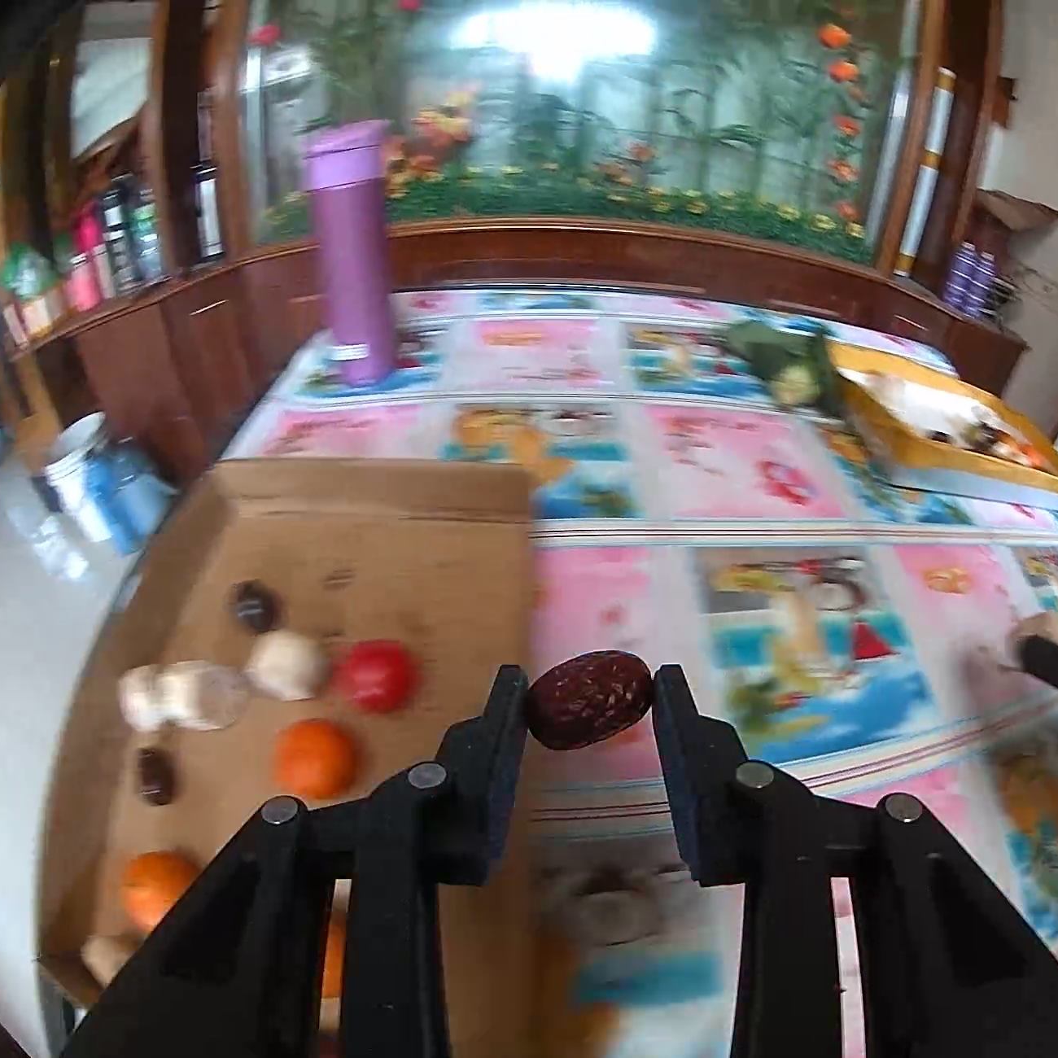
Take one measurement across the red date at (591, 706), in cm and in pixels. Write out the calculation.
Real size ≈ 2.1 cm
Edge pixels: (574, 657), (604, 741)
Size in the image = √((604 - 574)² + (741 - 657)²) = 89 px
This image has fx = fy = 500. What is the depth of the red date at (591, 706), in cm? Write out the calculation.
Distance = focal length × real size / size in the image = 500 × 2.1 / 89 = 11.8 cm
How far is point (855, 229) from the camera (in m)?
1.07
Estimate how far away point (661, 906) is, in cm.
14.9
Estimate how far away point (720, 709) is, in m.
0.21
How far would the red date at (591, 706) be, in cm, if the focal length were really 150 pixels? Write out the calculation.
Distance = focal length × real size / size in the image = 150 × 2.1 / 89 = 3.5 cm
